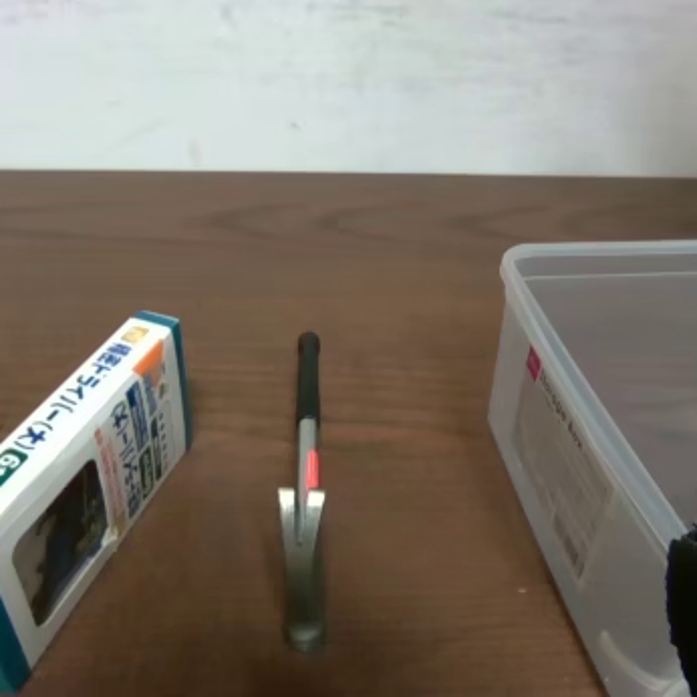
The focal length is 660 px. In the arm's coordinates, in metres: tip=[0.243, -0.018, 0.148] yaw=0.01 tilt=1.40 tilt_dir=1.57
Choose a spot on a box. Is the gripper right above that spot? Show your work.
Box: at (41, 514)
Spot straight below the gripper: below the picture
Offset right in the picture ≈ -0.094 m
Offset up in the picture ≈ 0.083 m
Picture right, in the arm's axes = (cos(yaw), sin(yaw)) = (cos(0.01), sin(0.01)) = (1.000, 0.010)
Picture up, in the arm's axes = (-sin(yaw), cos(yaw)) = (-0.010, 1.000)
Move = offset right × picture right + offset up × picture up = -0.094 × (1.000, 0.010) + 0.083 × (-0.010, 1.000) = (-0.095, 0.082) m
Goal = tip + move = (0.243, -0.018) + (-0.095, 0.082) = (0.148, 0.064) m
Length of the move = √((-0.095)² + 0.082²) = 0.125 m
Lined up (within 0.02 m)? 0.125 ≥ 0.02, so no
